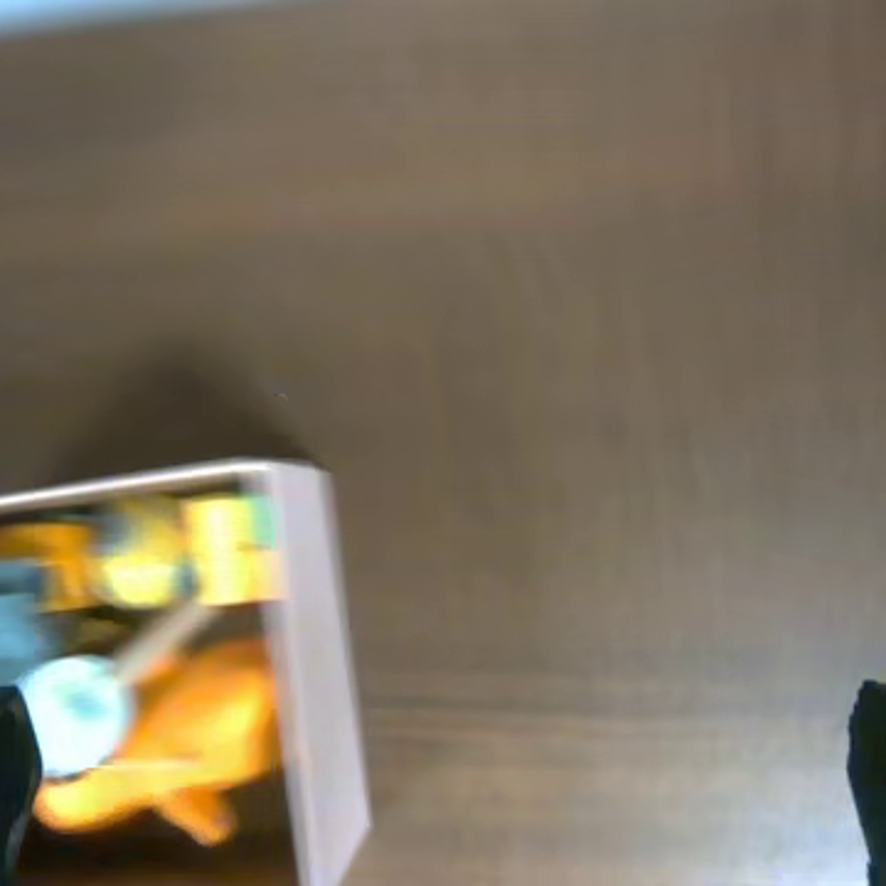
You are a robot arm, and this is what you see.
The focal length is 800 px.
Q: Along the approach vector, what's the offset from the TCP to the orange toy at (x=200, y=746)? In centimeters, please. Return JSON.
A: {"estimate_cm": 19.6}
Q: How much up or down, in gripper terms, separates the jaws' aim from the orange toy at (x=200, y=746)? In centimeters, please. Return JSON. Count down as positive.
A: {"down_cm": 20.3}
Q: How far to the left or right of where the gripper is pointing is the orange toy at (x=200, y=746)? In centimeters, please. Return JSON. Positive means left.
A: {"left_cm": 10.1}
